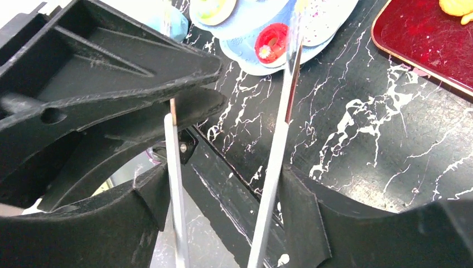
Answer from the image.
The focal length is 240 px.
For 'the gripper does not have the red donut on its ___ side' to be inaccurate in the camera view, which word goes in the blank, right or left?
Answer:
Right
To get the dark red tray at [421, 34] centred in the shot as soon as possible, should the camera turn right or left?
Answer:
Right
